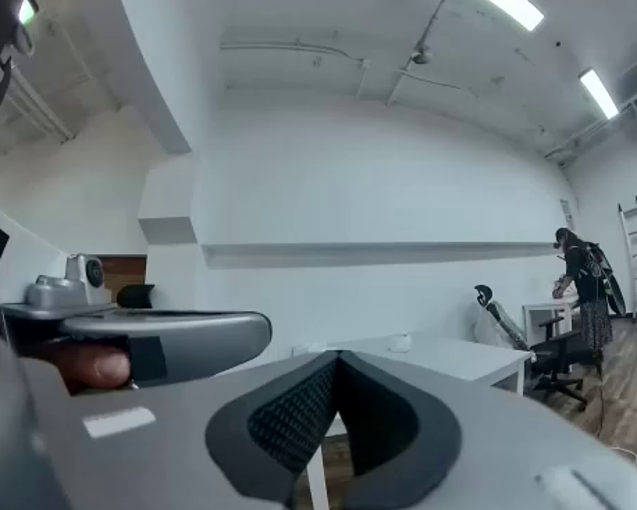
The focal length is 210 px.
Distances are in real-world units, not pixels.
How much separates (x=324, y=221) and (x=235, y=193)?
67.5cm

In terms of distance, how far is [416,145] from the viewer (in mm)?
1772

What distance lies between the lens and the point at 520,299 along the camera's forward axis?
1.718m

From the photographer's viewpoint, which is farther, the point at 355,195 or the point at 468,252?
the point at 468,252

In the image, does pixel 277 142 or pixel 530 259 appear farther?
pixel 530 259

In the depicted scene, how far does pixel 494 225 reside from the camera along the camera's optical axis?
169.9cm

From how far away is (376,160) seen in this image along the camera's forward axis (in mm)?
1666

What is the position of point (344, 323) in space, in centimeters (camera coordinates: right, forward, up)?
(18.4, 151.3, -50.7)

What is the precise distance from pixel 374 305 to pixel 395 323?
0.231 metres

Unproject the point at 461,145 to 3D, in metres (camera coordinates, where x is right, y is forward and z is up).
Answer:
(1.583, 1.879, 1.256)

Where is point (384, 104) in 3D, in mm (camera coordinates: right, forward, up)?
(652, 1840, 1580)

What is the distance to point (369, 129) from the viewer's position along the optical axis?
68.18 inches

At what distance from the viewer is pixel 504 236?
1.686 meters

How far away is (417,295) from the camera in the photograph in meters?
1.615

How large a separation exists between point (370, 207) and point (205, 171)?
4.159ft

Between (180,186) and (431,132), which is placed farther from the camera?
(431,132)

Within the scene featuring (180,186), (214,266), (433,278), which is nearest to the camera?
(180,186)

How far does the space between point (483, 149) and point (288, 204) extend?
2.435 metres

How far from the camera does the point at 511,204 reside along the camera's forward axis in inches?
71.05

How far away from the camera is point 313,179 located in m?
1.556

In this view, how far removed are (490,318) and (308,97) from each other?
253.6cm

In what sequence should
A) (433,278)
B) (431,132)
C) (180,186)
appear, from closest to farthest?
1. (180,186)
2. (433,278)
3. (431,132)

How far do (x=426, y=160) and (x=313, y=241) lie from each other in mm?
1368
